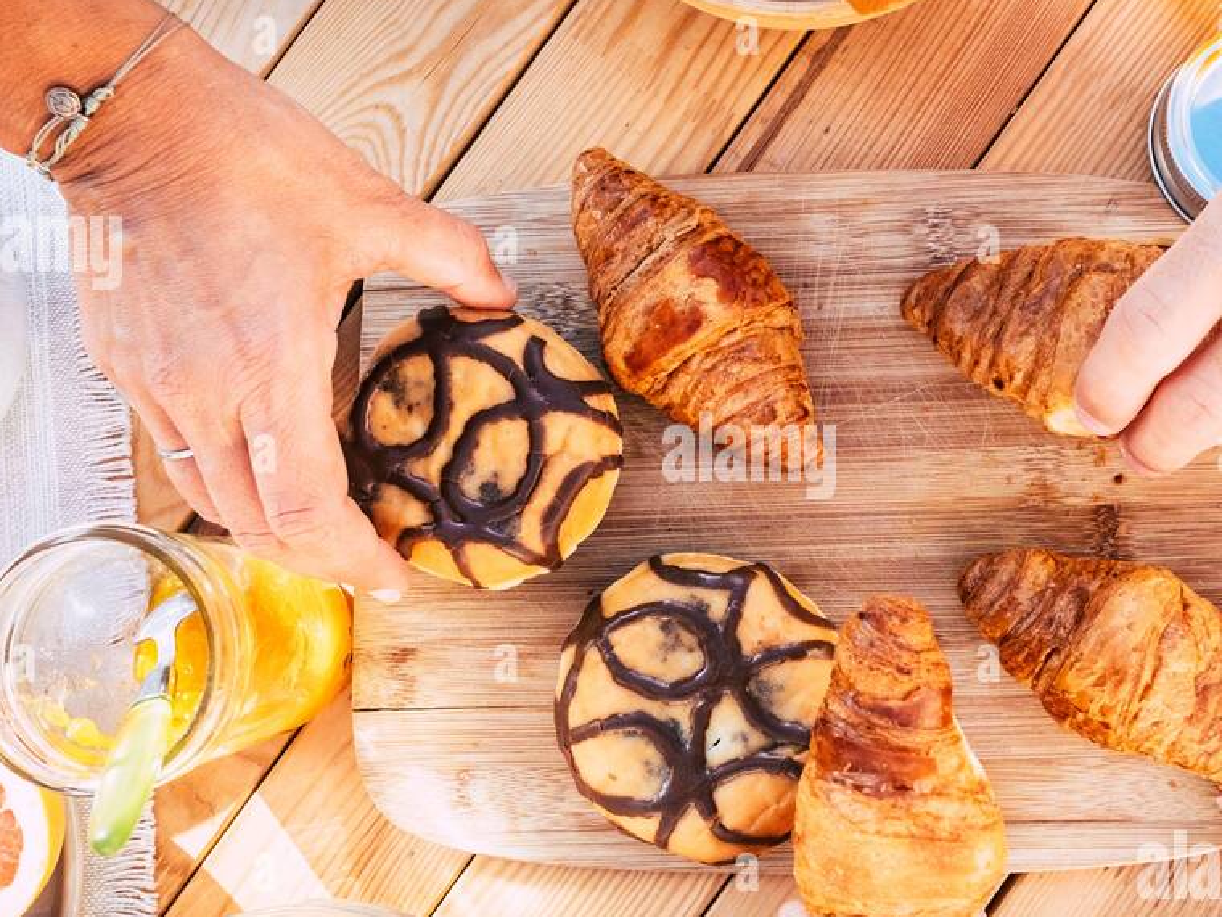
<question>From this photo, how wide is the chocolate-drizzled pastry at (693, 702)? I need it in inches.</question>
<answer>Roughly 3.5 in.</answer>
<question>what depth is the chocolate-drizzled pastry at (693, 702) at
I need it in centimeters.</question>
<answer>Roughly 45.3 cm.</answer>
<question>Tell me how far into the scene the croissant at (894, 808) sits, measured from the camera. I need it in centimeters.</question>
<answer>Roughly 41.4 cm.</answer>
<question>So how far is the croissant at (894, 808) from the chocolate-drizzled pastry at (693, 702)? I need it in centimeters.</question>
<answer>Roughly 7.2 cm.</answer>
